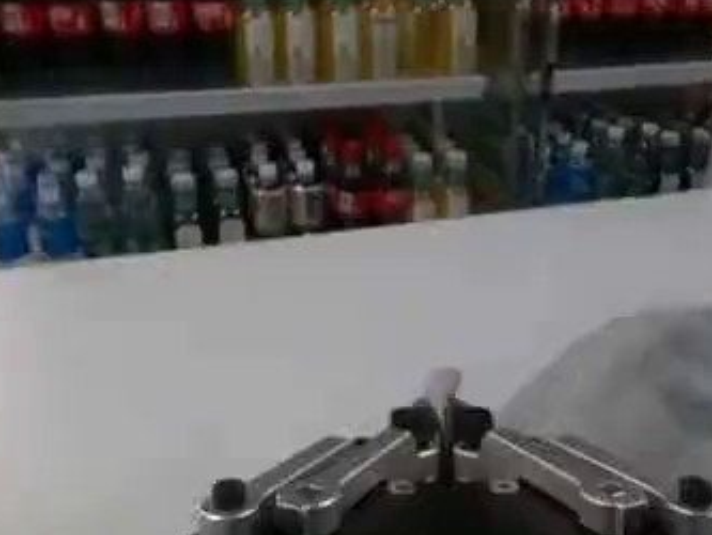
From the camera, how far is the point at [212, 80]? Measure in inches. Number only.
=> 46.0
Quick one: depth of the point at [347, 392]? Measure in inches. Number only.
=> 13.2
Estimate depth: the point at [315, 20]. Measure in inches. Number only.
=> 46.5
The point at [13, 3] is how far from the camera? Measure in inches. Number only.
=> 41.6
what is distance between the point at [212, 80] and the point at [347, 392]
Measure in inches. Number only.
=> 37.1
